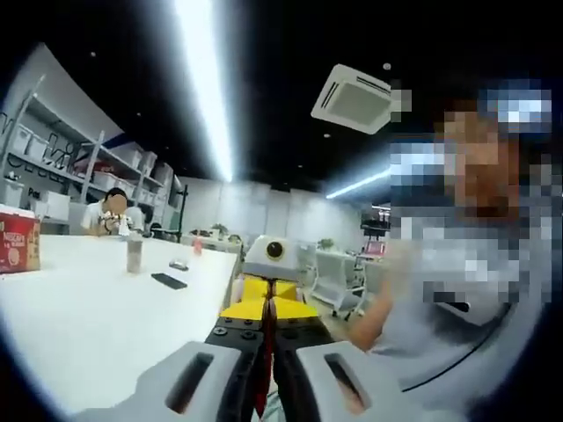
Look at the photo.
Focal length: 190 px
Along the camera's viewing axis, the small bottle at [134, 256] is 0.61 metres out.
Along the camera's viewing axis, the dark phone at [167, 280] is 0.65 metres out.
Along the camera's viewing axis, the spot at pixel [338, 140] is 2.77 metres out.
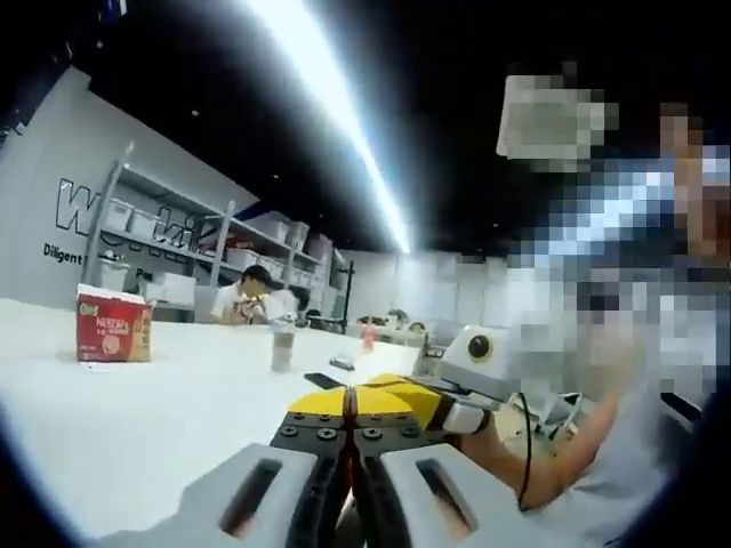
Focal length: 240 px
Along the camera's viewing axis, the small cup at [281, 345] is 0.79 metres out.
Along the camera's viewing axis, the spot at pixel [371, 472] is 0.05 metres out.
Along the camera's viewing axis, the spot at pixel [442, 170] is 2.51 metres out.
